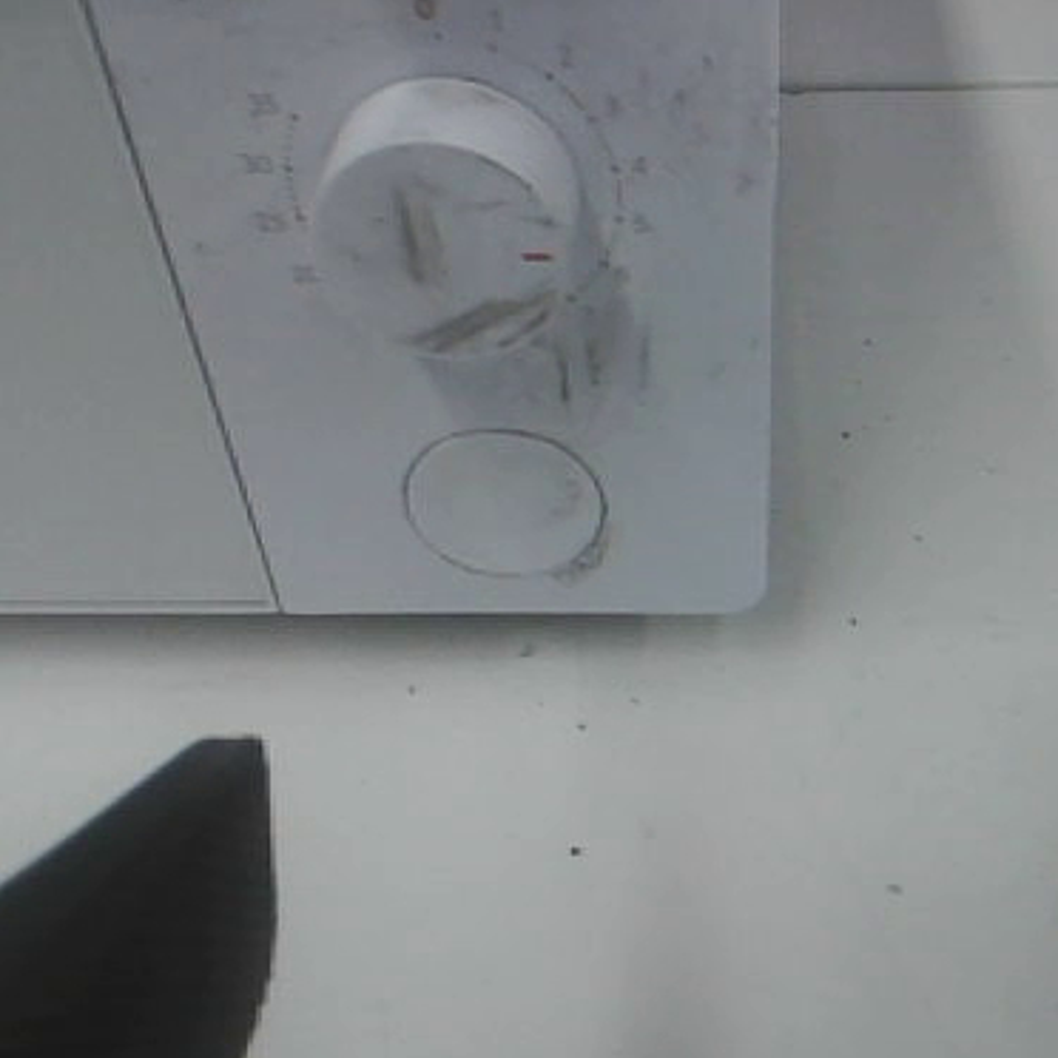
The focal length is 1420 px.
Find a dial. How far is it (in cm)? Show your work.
Pixel: (447, 209)
Edge pixels: (339, 132), (565, 301)
Size in the image = √((565 - 339)² + (301 - 132)²) = 282 px
Physical size ≈ 3.9 cm
Depth = focal length · physical size / size in the image = 1420 · 3.9 / 282 = 19.6 cm
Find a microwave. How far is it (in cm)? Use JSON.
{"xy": [271, 214], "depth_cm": 21.6}
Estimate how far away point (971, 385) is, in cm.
35.4
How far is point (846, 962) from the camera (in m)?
0.24
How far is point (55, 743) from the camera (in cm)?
27.4
